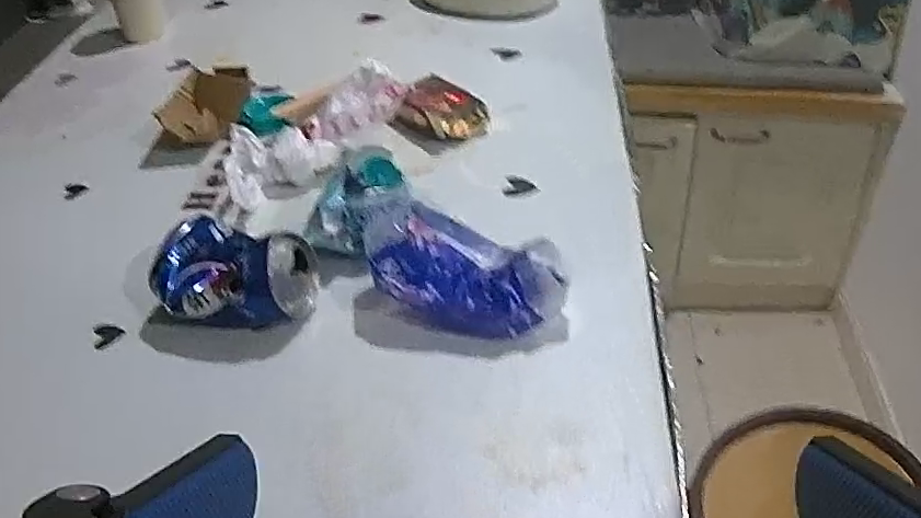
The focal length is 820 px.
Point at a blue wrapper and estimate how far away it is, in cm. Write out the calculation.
Pixel: (475, 286)
Edge pixels: (366, 248), (562, 304)
Size in pixels = √((562 − 366)² + (304 − 248)²) = 204 px
Physical size ≈ 12.6 cm
Depth = focal length × physical size ÷ size in pixels = 820 × 12.6 ÷ 204 = 50.6 cm
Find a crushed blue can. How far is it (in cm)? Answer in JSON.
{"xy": [220, 276], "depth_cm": 47.9}
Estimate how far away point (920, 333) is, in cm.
122.0
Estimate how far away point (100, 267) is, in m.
0.55
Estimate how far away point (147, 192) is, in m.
0.64
